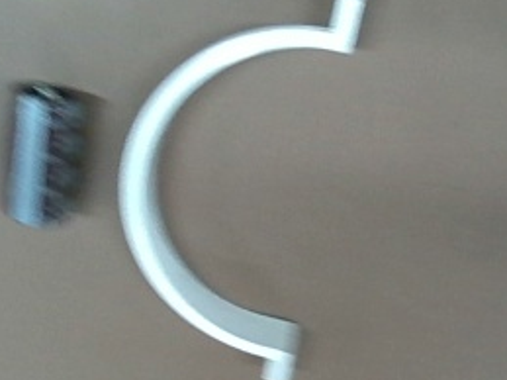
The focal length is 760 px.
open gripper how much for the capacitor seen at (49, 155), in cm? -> Close to 3.8 cm.
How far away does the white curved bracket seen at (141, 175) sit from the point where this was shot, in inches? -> 14.0 in, roughly.
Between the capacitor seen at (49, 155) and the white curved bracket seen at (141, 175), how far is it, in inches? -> Roughly 1.6 in in a straight line.
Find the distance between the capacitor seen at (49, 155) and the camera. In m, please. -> Close to 0.343 m.
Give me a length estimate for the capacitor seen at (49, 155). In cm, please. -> It's about 6.5 cm long.
